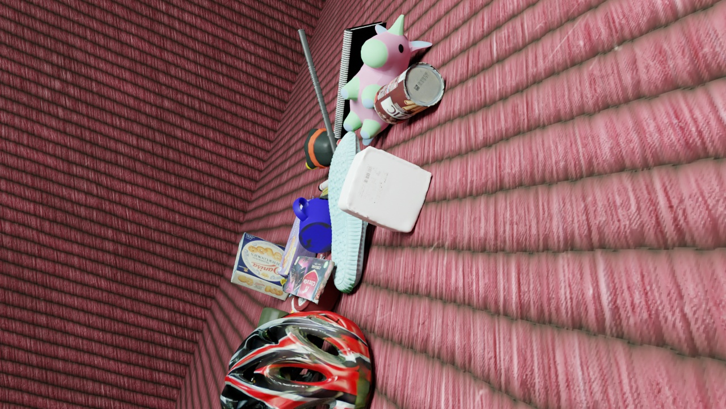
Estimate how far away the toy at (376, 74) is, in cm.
97.4
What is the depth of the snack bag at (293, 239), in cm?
118.0
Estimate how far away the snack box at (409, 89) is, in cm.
84.7
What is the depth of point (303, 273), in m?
1.038
